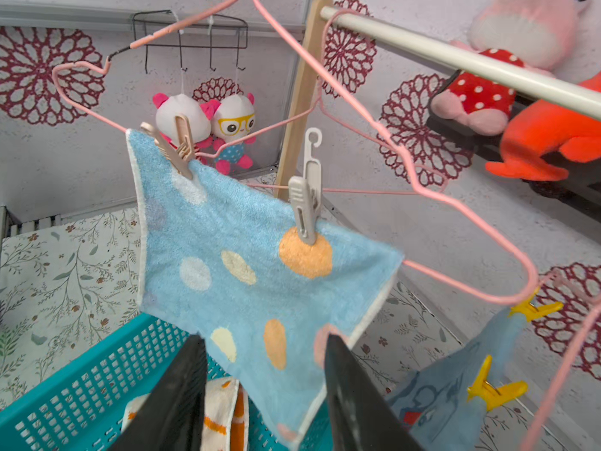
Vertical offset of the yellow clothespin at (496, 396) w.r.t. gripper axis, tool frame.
Offset is 16.6 cm down.
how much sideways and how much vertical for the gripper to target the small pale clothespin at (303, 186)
Correction is 2.2 cm to the right and 1.1 cm up.
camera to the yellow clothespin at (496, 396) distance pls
Approximately 24.1 cm.
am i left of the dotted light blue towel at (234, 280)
no
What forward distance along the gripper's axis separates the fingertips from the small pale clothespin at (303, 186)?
9.6 cm in the pointing direction.
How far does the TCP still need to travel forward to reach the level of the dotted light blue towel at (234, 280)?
The dotted light blue towel at (234, 280): 16.5 cm.
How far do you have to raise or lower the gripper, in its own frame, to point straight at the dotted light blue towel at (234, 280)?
The TCP, moving up or down in the gripper frame to center on the dotted light blue towel at (234, 280), needs to go 12.6 cm down.
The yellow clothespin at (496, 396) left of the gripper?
no
